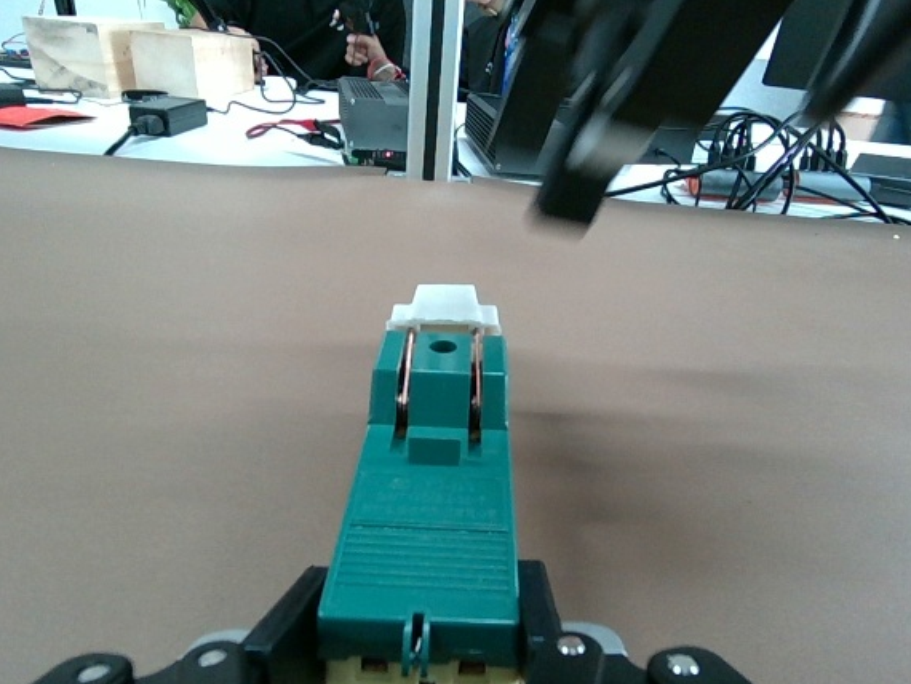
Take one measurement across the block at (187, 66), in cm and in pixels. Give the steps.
True span ≈ 18.8 cm
Endpoints: (135, 66), (253, 66)
Span in pixels = 253 − 135 = 118 px
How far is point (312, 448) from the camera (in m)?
0.22
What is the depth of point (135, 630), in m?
0.15
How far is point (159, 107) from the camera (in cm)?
68.8
